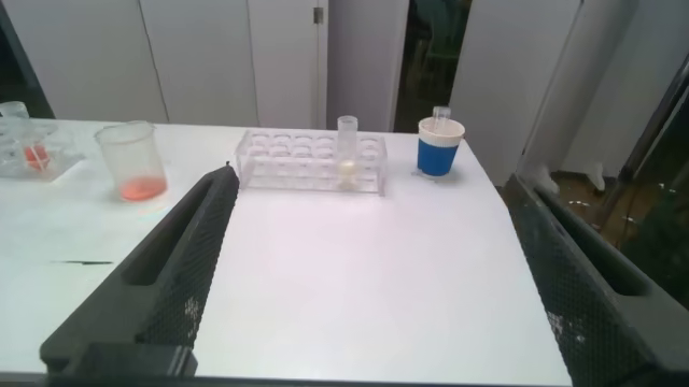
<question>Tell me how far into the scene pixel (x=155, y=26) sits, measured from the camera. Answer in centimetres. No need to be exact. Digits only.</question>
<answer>131</answer>
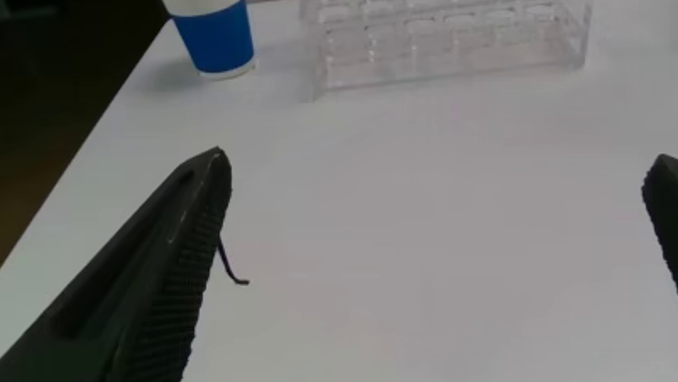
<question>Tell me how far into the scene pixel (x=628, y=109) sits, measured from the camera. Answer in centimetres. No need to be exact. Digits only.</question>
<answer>40</answer>
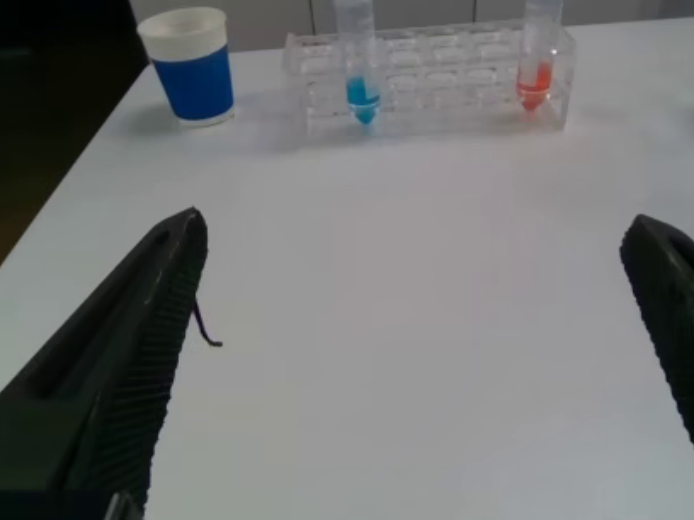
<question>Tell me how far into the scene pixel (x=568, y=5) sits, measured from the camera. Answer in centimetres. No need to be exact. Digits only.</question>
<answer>114</answer>
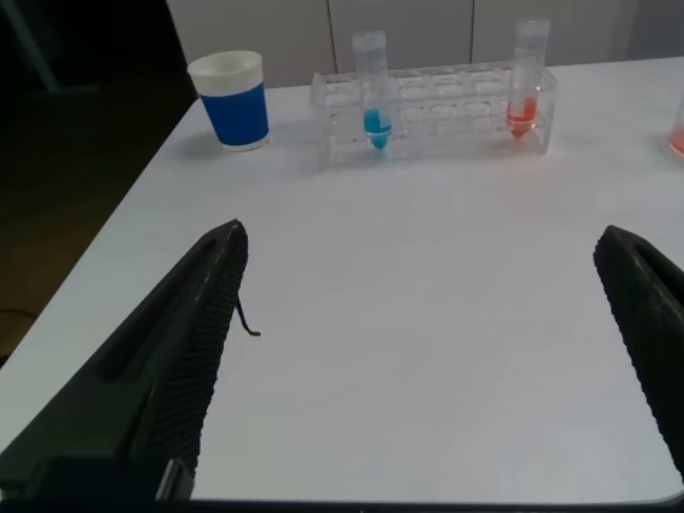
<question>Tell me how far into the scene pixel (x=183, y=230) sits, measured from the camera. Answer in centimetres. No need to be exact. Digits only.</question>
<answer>43</answer>
